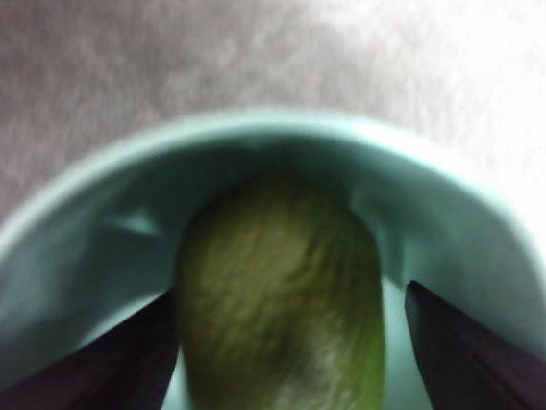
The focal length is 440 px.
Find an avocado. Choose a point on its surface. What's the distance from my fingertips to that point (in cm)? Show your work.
Where the fingertips would meet: at (301, 295), depth ≈ 12.3 cm
Avocado: at (281, 296), depth ≈ 8.7 cm
Forward = object depth - fingertip depth = 8.7 - 12.3 = -3.6 cm
Right of the fingertips ≈ -0.4 cm
Down from the fingertips ≈ -0.9 cm
Straight-line distance = √(forward² + right² + down²) = √((-3.6)² + (-0.4)² + (-0.9)²) = 3.7 cm
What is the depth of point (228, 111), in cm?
12.5
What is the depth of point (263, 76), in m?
0.124
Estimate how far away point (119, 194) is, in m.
0.113
